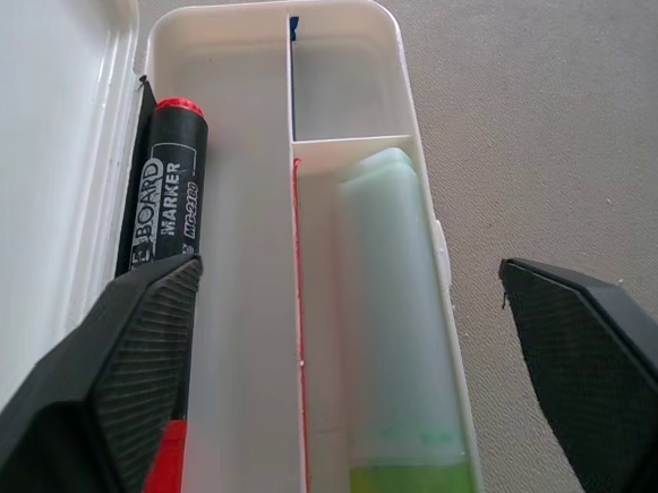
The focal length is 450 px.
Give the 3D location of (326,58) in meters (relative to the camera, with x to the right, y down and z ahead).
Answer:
(-0.001, -0.073, 0.172)

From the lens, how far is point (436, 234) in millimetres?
134

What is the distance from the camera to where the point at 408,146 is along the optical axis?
14.6 cm

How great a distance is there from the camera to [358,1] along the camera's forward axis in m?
0.168

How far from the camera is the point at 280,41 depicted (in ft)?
0.554

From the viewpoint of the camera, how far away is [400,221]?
12.8 centimetres

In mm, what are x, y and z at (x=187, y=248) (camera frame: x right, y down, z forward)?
(-40, 1, 126)

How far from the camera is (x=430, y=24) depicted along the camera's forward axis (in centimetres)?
18.8

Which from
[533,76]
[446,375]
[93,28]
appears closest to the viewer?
[446,375]

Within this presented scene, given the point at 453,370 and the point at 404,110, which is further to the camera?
the point at 404,110

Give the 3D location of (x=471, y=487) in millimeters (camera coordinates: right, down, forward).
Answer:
(32, 54, 101)

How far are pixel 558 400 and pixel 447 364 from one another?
35mm

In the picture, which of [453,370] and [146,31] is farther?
[146,31]

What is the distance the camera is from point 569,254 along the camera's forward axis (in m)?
0.153

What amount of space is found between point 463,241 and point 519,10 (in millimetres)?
120

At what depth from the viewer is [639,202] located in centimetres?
16.1

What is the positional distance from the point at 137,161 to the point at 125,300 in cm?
8.0

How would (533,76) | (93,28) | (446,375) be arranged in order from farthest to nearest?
(533,76)
(93,28)
(446,375)

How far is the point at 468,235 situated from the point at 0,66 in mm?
141

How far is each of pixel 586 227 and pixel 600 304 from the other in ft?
0.327

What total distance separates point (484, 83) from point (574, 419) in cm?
14.5

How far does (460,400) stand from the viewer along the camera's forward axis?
0.355 ft
